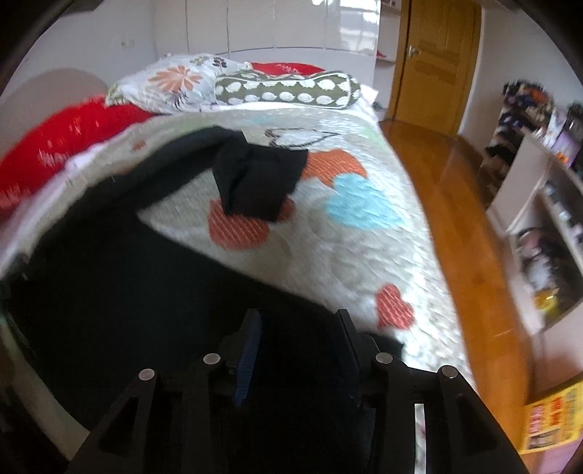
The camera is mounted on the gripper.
Is the spot at pixel (285, 117) nearer to the camera than the spot at pixel (308, 313), or the other way round?
Answer: The spot at pixel (308, 313).
Checking: how far is the spot at pixel (230, 170) from my camera right now?
Answer: 0.222 m.
What is the depth value of the spot at pixel (389, 285)?
Answer: 0.181 m.
What's farther from the viewpoint: the spot at pixel (165, 223) or the spot at pixel (314, 344)?
Answer: The spot at pixel (165, 223).
Camera-to-spot at pixel (331, 174) range?
Answer: 0.256 m.
Could you tell me how far apart the spot at pixel (389, 285) and the spot at pixel (230, 170) really are?
Answer: 0.196 m.
